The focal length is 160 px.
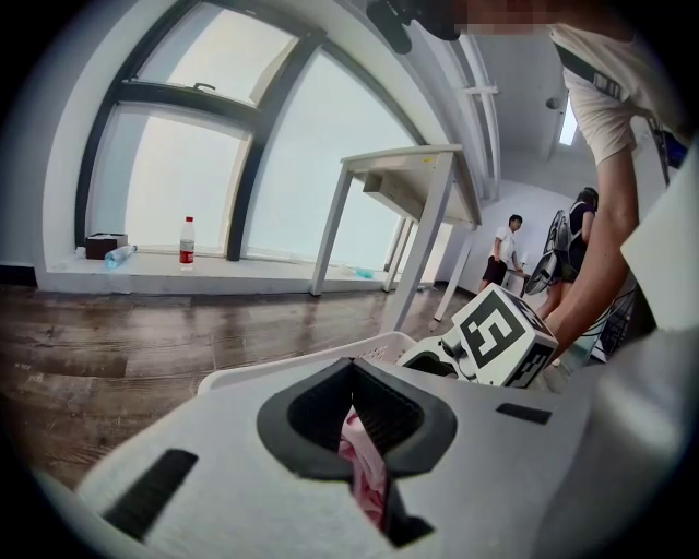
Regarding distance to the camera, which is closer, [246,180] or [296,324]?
[296,324]

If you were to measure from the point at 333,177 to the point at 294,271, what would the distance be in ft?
2.544

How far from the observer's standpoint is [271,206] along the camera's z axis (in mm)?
949

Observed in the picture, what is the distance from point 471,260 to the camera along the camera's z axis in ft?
9.416

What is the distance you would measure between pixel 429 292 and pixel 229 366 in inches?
86.24

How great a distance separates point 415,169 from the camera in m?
0.540

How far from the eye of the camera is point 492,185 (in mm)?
2084

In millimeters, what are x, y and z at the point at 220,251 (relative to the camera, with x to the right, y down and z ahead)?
(-771, -168, 823)

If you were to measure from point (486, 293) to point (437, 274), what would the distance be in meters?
2.720

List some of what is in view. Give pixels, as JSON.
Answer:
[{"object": "red-capped bottle", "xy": [187, 241]}]

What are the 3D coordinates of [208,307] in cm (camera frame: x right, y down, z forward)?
(-54.7, 10.5, 51.6)

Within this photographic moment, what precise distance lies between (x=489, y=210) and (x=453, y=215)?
285.3 cm

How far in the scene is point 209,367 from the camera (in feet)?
1.015

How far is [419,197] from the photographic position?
903 mm

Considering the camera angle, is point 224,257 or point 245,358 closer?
point 245,358

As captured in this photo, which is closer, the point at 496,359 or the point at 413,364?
the point at 496,359

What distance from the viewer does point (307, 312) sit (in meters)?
0.732

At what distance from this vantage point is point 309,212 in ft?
3.721
